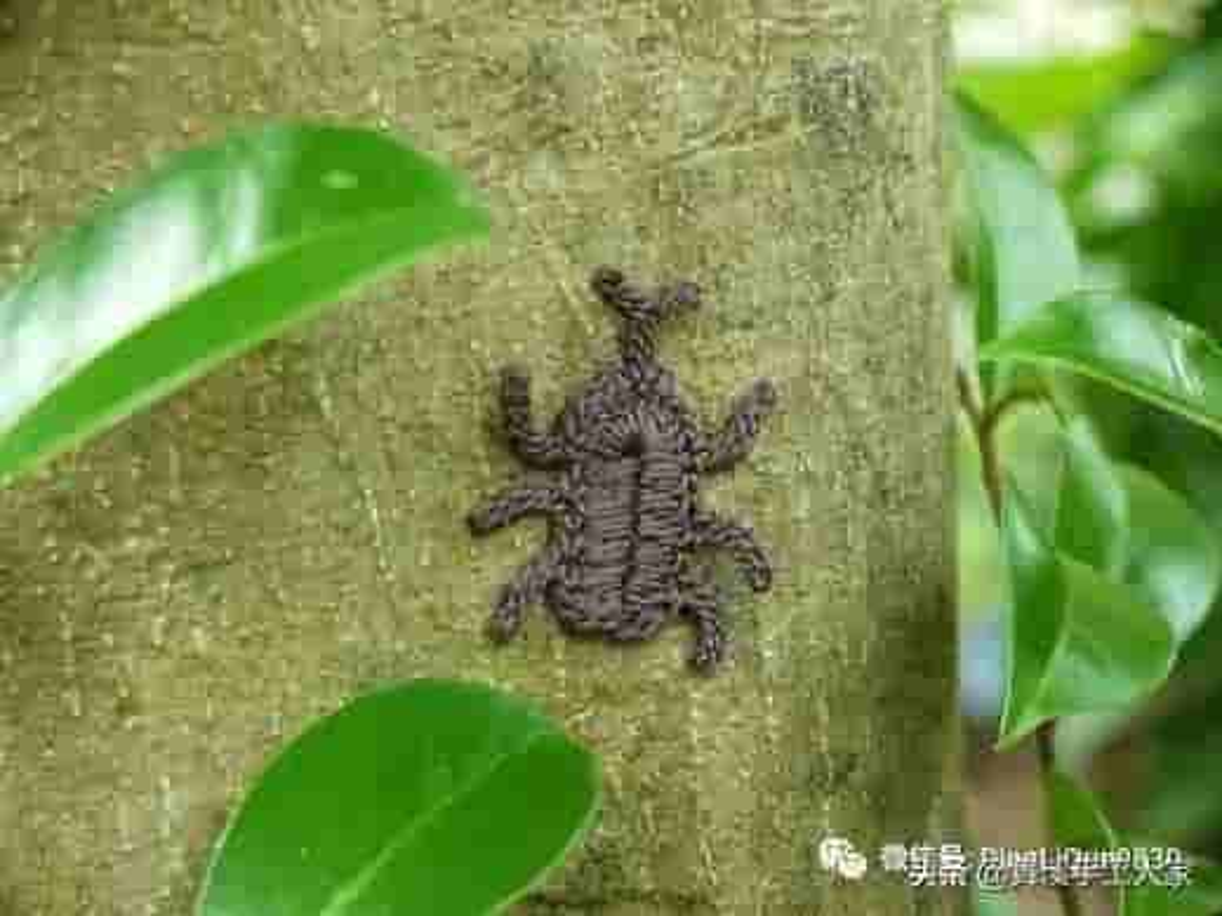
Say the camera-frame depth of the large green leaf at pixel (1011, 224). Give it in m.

It's about 0.358 m away.

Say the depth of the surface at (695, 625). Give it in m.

It's about 0.307 m away.

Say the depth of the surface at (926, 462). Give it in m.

It's about 0.331 m away.

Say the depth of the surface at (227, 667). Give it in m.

It's about 0.292 m away.

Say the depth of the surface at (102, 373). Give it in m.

It's about 0.246 m away.

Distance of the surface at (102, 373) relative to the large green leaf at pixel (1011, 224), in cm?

That's roughly 15.7 cm.

